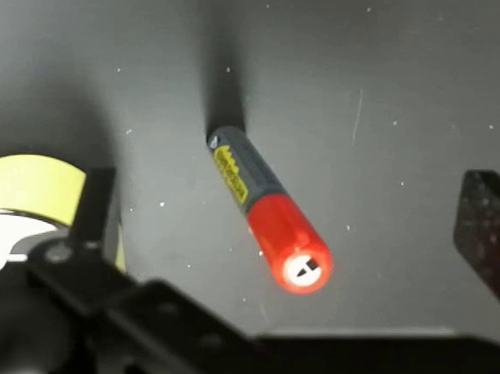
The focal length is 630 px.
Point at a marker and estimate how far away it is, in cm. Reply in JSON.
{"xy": [291, 243], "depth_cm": 17.8}
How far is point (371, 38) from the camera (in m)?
0.29
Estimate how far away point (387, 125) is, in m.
0.30
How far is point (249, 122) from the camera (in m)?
0.30
